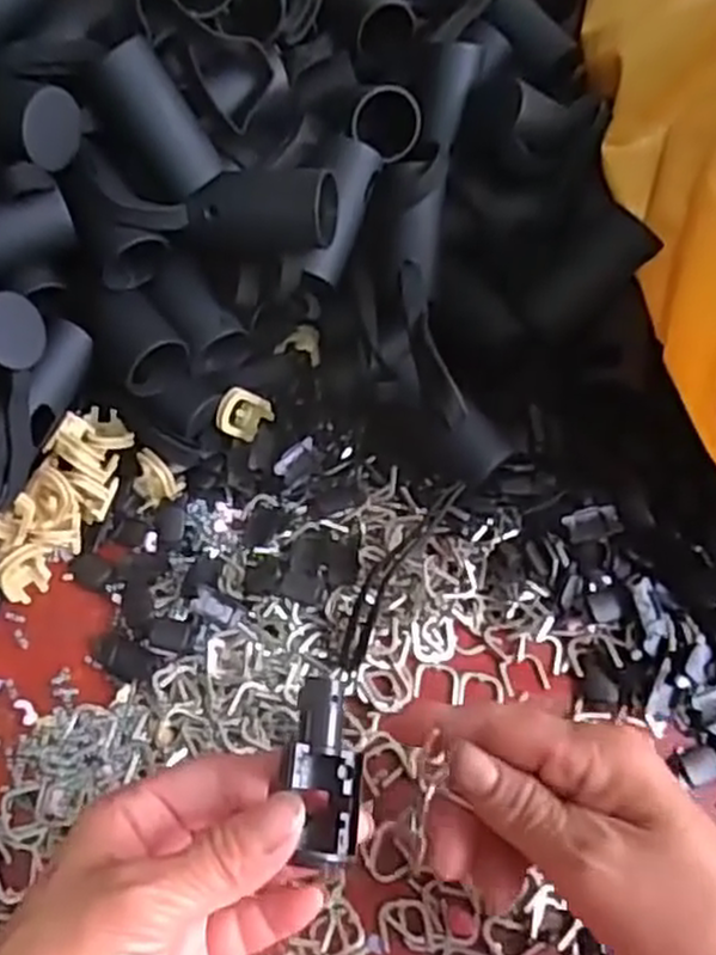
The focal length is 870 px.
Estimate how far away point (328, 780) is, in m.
0.254
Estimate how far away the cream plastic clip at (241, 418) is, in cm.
40.3
